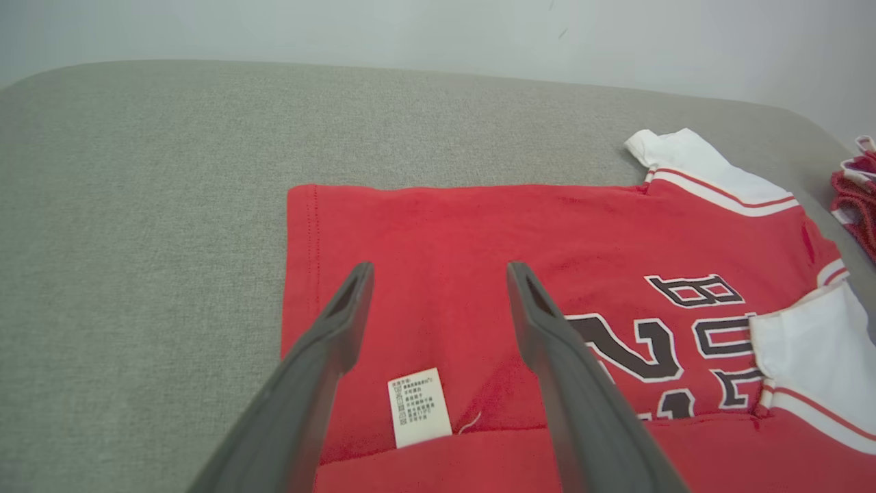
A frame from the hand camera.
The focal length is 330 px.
The white label width, in meters? -> 0.025
Please tell me the depth of the red cloth as seen from the camera. (in meters) -> 0.218
Please determine how far apart the white label and the red cloth are. (in meters) -> 0.109
Range to the white label, in meters? -> 0.158
